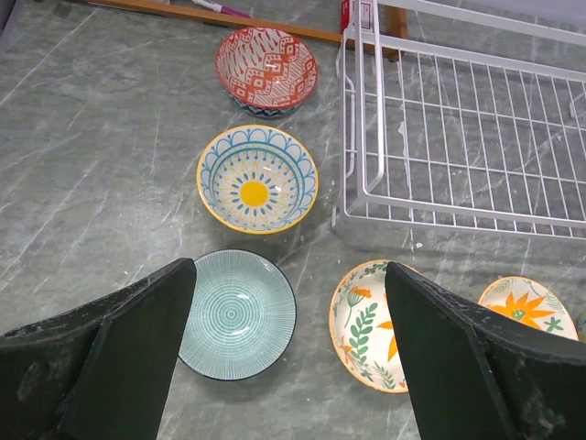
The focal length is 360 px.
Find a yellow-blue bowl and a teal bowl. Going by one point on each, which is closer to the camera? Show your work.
Yellow-blue bowl: at (257, 179), depth: about 41.1 cm
Teal bowl: at (236, 313), depth: about 35.4 cm
Depths: 35.4 < 41.1
Closer: teal bowl
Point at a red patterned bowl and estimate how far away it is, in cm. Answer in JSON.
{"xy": [266, 69], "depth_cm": 45.6}
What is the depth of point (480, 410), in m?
0.072
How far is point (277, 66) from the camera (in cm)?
45.5
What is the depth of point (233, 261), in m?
0.337
